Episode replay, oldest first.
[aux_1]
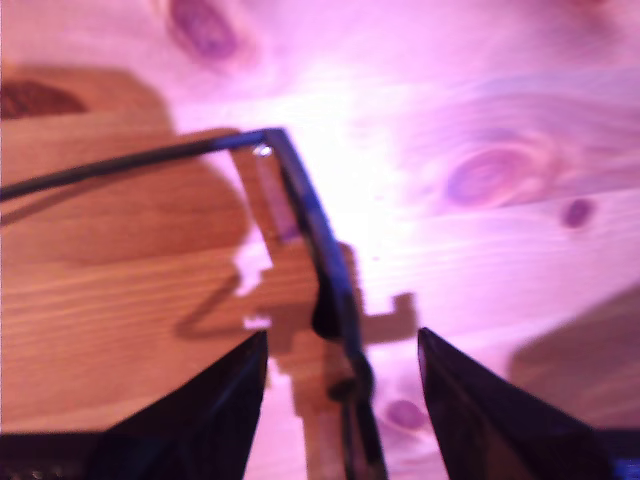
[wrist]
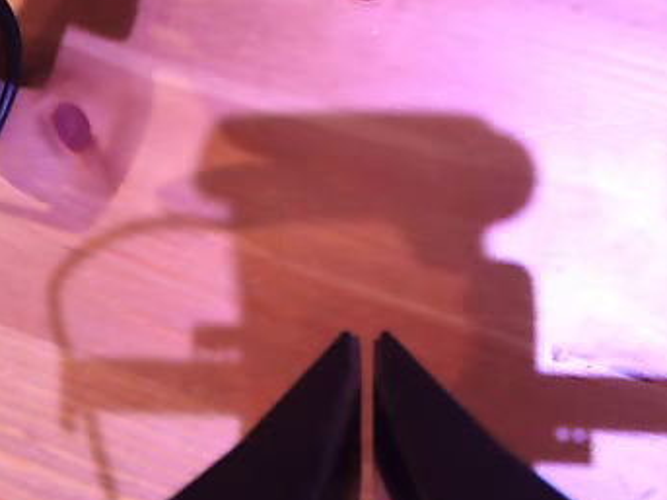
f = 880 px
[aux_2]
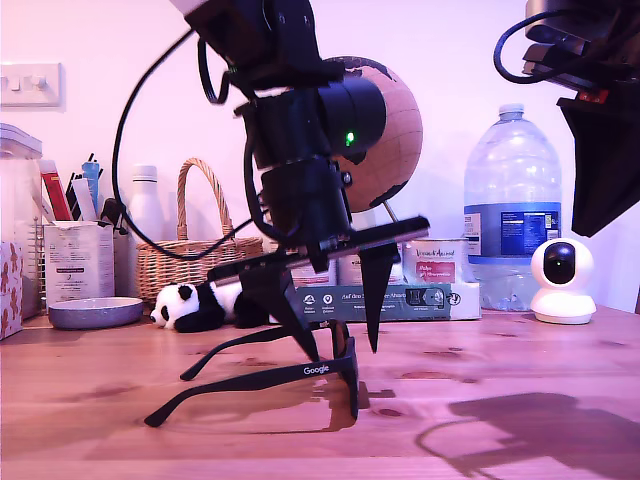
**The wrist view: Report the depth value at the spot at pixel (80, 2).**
Approx. 10.7 inches.

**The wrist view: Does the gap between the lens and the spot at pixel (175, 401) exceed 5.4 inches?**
Yep.

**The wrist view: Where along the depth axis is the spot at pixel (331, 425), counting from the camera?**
Approx. 4.0 inches.

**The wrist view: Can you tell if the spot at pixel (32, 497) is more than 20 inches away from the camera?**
Nope.

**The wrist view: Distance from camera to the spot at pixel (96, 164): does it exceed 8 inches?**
Yep.

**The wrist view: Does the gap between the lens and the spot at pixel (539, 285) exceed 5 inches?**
Yep.

